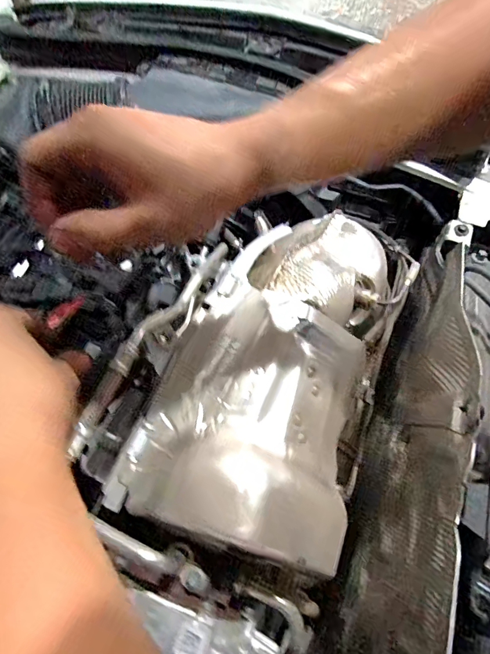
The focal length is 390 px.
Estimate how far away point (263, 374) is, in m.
0.327
